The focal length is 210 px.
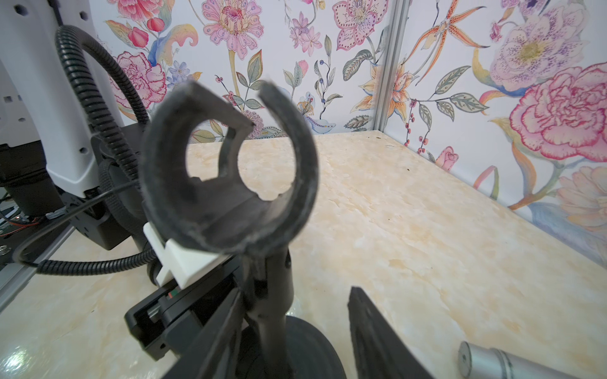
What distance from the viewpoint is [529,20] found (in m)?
0.35

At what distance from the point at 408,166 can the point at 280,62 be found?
43.3 cm

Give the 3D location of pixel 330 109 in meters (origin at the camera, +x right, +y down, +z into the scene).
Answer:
(0.113, -0.221, 0.697)

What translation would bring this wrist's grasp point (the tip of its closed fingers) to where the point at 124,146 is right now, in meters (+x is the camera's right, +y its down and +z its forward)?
(-0.109, -0.071, 0.039)

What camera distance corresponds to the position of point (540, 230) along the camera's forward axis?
0.33 meters

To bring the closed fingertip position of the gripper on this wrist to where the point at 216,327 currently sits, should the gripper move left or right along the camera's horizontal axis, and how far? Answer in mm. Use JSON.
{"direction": "left", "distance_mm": 27}

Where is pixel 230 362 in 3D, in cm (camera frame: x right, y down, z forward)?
(-2.5, 6.4, 8.1)

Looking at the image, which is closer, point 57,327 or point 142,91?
point 57,327

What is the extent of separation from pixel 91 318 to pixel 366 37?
0.78 metres

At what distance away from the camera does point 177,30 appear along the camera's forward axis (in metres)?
0.53

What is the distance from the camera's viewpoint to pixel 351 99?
69.6cm

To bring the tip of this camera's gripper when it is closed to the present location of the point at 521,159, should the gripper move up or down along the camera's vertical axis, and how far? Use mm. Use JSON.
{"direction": "up", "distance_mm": 88}

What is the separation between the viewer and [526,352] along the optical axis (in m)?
0.20

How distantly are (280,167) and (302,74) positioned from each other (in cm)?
30.4

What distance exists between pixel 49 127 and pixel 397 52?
74.8 cm

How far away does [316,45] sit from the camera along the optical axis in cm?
60.4

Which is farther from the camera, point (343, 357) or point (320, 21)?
point (320, 21)

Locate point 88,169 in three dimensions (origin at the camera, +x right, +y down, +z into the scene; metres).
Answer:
(-0.181, -0.010, 0.184)

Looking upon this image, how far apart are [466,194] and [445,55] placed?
1.016 feet

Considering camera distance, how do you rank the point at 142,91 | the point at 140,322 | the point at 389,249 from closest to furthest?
the point at 140,322, the point at 389,249, the point at 142,91

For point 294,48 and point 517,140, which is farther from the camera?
point 294,48

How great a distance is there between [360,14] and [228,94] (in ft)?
1.39

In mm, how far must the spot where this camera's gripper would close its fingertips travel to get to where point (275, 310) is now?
12

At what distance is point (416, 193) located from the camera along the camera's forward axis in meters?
0.41

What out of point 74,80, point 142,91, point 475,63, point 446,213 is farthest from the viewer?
point 142,91

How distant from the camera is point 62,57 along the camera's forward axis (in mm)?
118

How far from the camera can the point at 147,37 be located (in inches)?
20.47
